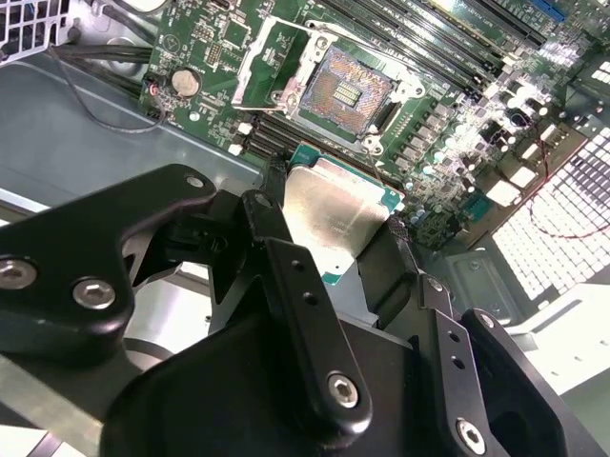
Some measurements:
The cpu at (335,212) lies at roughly 5.9 inches from the camera.
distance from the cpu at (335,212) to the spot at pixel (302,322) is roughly 3.2 inches
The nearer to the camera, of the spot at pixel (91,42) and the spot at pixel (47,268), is the spot at pixel (47,268).
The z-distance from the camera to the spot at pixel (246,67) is 8.9 inches.
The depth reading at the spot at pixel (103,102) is 11.4 inches.
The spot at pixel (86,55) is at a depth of 11.3 inches.
